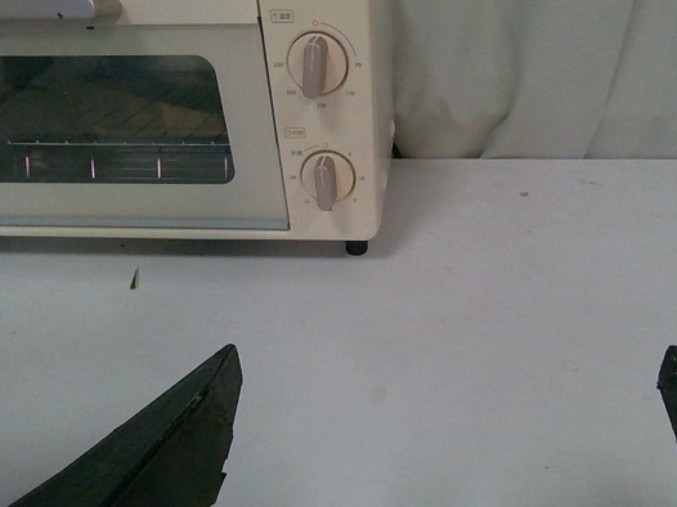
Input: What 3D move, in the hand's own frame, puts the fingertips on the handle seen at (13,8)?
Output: left by 21.4 centimeters, then up by 4.2 centimeters, then forward by 22.1 centimeters
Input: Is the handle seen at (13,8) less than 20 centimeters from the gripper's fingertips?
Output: no
